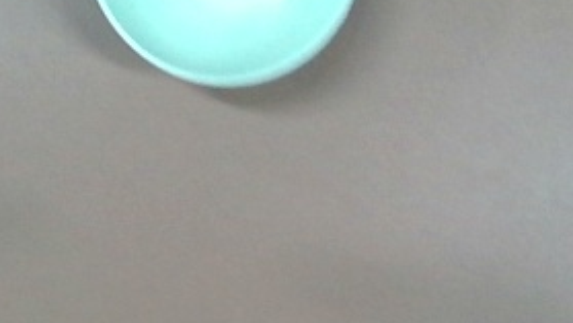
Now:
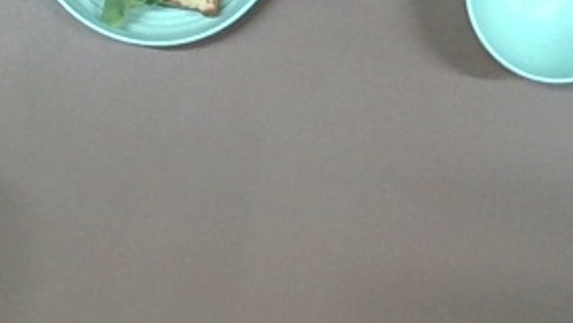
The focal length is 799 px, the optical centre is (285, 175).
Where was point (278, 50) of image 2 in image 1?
out of view
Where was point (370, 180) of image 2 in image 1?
out of view
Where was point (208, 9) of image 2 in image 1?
out of view
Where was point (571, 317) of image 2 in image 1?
out of view
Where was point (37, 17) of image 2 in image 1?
out of view
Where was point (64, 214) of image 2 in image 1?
out of view
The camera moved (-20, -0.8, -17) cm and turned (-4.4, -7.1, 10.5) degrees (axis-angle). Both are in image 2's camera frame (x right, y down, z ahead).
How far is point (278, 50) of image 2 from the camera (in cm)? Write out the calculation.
Match in image 1: out of view, so can't triangulate
Depth ≈ 62.0 cm
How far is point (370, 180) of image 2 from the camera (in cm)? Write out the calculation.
Match in image 1: out of view, so can't triangulate
Depth ≈ 63.2 cm
